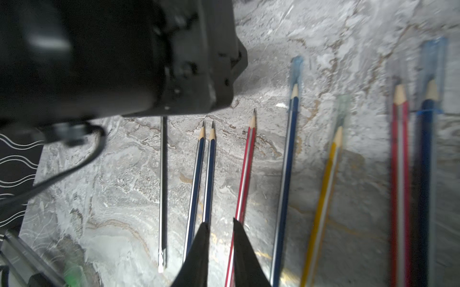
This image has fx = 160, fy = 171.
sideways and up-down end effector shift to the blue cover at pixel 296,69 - Right by 65mm; up by 76mm.
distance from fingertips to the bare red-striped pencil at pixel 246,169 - 62mm.
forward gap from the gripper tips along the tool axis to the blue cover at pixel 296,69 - 93mm.
